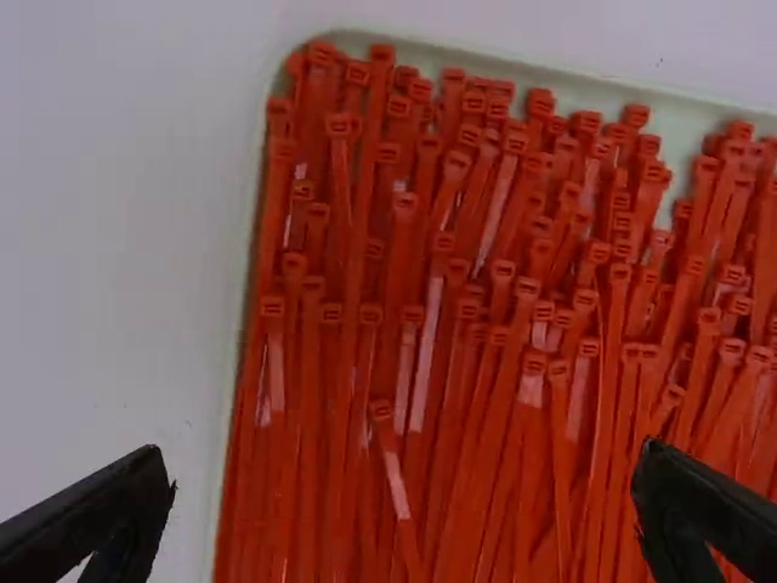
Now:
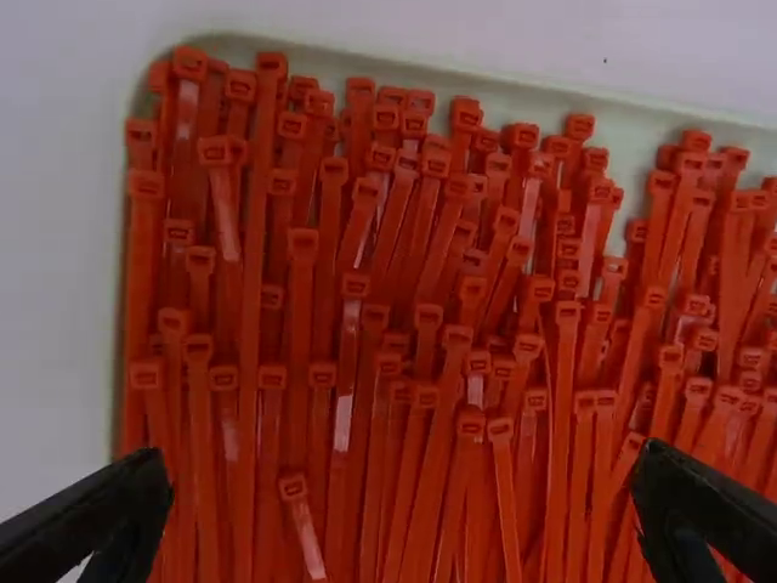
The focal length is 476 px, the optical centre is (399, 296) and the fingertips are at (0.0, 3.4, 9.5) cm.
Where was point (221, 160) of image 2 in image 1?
[343, 132]
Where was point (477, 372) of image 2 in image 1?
[542, 319]
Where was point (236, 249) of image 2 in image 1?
[347, 207]
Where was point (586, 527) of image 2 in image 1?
[627, 462]
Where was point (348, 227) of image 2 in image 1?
[439, 192]
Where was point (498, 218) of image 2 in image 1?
[564, 191]
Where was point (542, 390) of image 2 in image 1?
[595, 339]
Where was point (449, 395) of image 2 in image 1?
[518, 337]
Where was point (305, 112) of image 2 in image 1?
[409, 95]
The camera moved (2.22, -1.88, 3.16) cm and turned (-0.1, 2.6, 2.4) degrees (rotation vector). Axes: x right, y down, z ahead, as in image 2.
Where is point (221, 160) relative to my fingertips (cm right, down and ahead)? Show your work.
In image 1: (343, 132)
Lens distortion: small
Without the rotation = (343, 132) rotated by (0.1, -2.6, -2.4) degrees = (314, 133)
Parallax in x = 314 - 221 = 93 px
Pixels from centre = 314 - 399 = -85 px
Depth = (focal length × move right - pixels from centre × move ahead) / parallax = (476 × 2.22 - (-85) × 3.16) / 93 = (1056.72 - (-268.6)) / 93 = 1325.32 / 93 = 14.3 cm
Right of the camera = (x - centre x) × depth / focal length = (221 - 399) × 14.3 / 476 = -5.3 cm
Down from the camera = (y - centre y) × depth / focal length = (160 - 296) × 14.3 / 476 = -4.1 cm
From the fingertips = (right, down, depth) - fingertips = (-5.3, -4.1, 14.3) - (0.0, 3.4, 9.5) = (-5.3, -7.5, 4.8) cm
Is that point where the fingertips would close? no
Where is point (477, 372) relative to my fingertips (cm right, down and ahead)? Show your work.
In image 1: (542, 319)
Lens distortion: small
Without the rotation = (542, 319) rotated by (0.1, -2.6, -2.4) degrees = (520, 312)
Parallax in y = 312 - 372 = -60 px
Pixels from centre = 312 - 296 = 16 px
Depth = (focal length × move down - pixels from centre × move ahead) / parallax = (476 × (-1.88) - 16 × 3.16) / (-60) = (-894.88 - 50.56) / (-60) = -945.44 / (-60) = 15.8 cm
Right of the camera = (x - centre x) × depth / focal length = (477 - 399) × 15.8 / 476 = 2.6 cm
Down from the camera = (y - centre y) × depth / focal length = (372 - 296) × 15.8 / 476 = 2.5 cm
From the fingertips = (right, down, depth) - fingertips = (2.6, 2.5, 15.8) - (0.0, 3.4, 9.5) = (2.6, -0.9, 6.3) cm
Is that point where the fingertips would close? no
